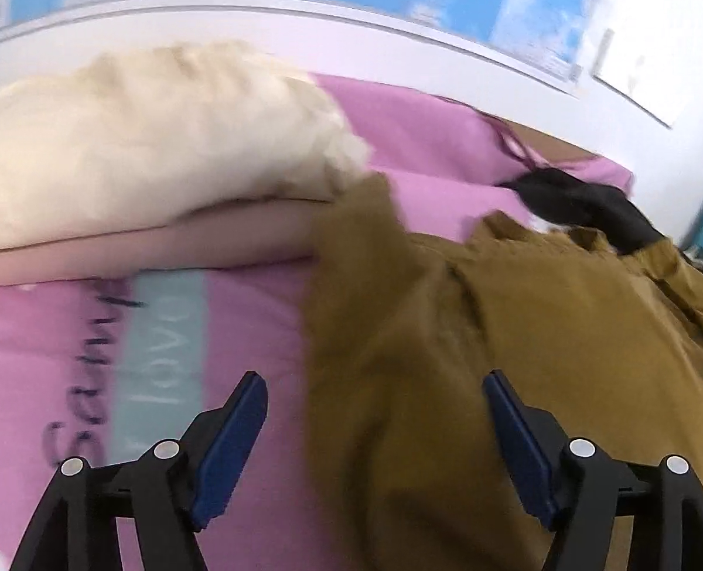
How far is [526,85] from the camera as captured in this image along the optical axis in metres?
0.386

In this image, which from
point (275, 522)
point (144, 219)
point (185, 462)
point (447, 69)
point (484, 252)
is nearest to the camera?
point (185, 462)

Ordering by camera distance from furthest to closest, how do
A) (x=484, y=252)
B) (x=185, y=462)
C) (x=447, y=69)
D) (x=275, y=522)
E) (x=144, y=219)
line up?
(x=447, y=69) → (x=484, y=252) → (x=144, y=219) → (x=275, y=522) → (x=185, y=462)

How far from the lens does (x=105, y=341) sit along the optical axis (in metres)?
0.156

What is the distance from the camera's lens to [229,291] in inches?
7.81

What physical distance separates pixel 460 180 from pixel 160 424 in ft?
1.384

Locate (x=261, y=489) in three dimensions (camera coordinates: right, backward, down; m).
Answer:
(-0.039, -0.131, 0.085)

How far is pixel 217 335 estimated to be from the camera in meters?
0.177

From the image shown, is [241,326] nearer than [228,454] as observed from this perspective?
No

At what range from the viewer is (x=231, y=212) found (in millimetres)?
208

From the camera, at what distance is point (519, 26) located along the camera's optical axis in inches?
12.93

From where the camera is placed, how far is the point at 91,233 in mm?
162

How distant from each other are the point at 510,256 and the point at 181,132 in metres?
0.210

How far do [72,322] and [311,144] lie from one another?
17.9 centimetres

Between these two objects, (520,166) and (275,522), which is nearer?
(275,522)

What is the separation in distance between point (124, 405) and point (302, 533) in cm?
9.8

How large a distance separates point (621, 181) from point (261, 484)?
657mm

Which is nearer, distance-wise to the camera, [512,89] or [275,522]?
[275,522]

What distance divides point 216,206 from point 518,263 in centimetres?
18.5

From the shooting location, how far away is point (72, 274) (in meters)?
0.169

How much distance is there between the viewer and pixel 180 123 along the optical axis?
176mm

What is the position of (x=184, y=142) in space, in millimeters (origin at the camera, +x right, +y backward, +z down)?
(-93, -174, -79)

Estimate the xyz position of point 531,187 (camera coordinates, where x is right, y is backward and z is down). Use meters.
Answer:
(0.203, -0.364, -0.112)
